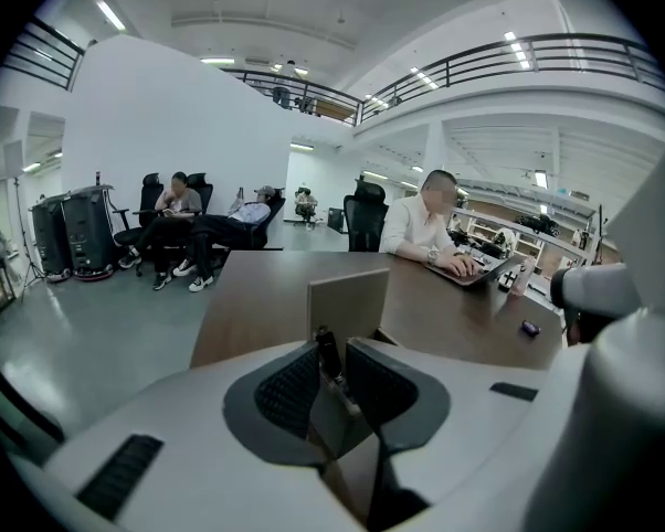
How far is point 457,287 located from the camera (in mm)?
554

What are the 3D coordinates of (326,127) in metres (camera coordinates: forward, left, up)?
(3.302, 0.145, 3.334)

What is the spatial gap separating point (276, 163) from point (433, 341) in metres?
2.515

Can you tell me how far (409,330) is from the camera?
0.319 metres

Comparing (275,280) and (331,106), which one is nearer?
(275,280)

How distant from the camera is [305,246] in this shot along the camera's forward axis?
325.2 centimetres

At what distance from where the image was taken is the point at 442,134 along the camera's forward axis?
1.708 m

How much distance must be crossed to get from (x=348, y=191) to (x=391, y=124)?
9.555ft

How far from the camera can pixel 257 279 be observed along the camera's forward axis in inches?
15.90

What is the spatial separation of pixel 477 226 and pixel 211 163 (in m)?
7.818

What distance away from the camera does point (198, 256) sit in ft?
4.483

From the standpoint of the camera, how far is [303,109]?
10.051 ft

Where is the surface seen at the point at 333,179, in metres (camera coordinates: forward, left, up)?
(4.910, -0.019, 2.749)

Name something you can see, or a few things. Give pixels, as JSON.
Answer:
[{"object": "slim dark pen", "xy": [327, 351]}]

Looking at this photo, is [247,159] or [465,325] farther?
[247,159]

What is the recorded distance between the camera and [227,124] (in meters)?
1.489

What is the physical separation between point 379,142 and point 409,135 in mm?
949

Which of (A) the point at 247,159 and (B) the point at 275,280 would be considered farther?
(A) the point at 247,159
